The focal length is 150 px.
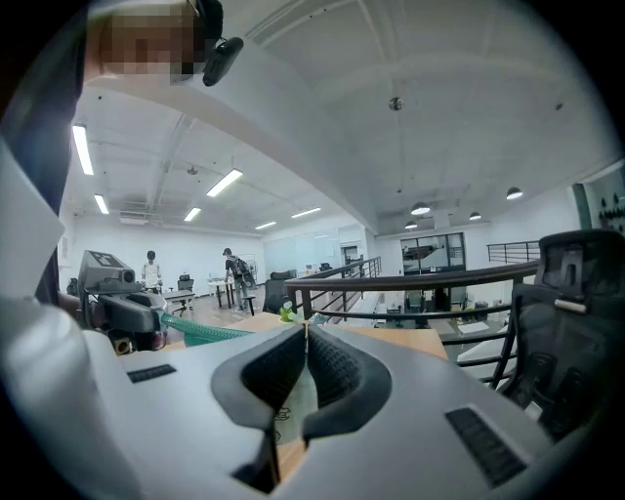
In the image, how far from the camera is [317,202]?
16.301ft

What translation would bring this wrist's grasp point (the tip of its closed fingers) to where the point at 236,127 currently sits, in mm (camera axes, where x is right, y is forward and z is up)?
(-512, 689, 929)

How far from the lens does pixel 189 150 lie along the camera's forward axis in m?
2.00

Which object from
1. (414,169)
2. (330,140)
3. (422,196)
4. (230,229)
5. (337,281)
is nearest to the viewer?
(337,281)

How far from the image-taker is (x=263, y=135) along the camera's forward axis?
0.93 metres

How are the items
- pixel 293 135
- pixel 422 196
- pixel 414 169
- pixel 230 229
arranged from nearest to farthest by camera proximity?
pixel 293 135 < pixel 414 169 < pixel 422 196 < pixel 230 229

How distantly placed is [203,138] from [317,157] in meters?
2.12

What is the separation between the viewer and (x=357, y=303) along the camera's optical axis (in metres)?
2.76

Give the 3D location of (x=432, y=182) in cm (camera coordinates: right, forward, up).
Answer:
(364.3, 341.4, 205.9)

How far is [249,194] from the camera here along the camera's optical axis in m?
4.08

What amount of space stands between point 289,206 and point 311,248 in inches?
66.82

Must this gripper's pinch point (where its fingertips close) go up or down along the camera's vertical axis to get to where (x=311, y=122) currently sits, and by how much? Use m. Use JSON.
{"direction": "up", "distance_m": 1.696}

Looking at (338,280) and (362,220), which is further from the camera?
(362,220)

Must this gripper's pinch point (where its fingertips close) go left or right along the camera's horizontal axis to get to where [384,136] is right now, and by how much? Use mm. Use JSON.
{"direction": "right", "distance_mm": 1406}

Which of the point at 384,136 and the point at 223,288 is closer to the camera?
the point at 384,136

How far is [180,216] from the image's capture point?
13.613ft

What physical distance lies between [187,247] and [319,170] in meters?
5.30

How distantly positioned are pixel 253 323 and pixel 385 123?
332.3 centimetres

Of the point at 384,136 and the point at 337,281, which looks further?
the point at 384,136

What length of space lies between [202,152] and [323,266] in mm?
3812

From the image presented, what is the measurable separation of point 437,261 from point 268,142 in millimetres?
6965

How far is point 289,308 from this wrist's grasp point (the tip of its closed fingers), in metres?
0.74

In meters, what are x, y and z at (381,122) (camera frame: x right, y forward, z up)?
(1.216, 1.891, 2.196)

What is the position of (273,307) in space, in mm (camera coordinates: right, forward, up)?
(-511, 1974, -794)

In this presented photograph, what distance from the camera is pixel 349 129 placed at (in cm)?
211.8

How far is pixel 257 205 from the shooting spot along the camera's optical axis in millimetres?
4857

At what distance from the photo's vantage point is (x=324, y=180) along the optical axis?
1701 mm
